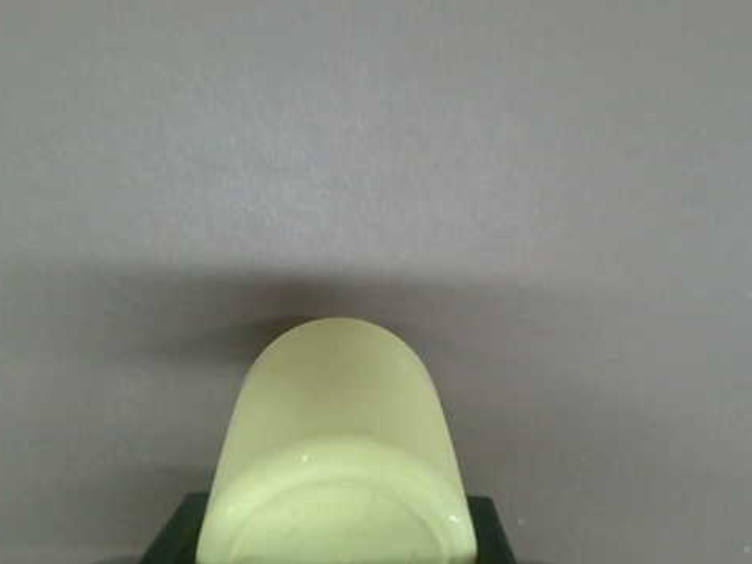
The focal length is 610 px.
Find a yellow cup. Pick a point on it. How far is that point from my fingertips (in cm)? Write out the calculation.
Where the fingertips would meet: at (343, 525), depth ≈ 16.4 cm
Yellow cup: at (336, 553), depth ≈ 12.0 cm
Forward = object depth - fingertip depth = 12.0 - 16.4 = -4.4 cm
Right of the fingertips ≈ 0.1 cm
Down from the fingertips ≈ -1.0 cm
Straight-line distance = sqrt(forward^2 + right^2 + down^2) = sqrt((-4.4)^2 + 0.1^2 + (-1.0)^2) = 4.5 cm
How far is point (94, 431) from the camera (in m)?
0.200
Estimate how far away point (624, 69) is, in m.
0.206
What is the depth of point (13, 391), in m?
0.196
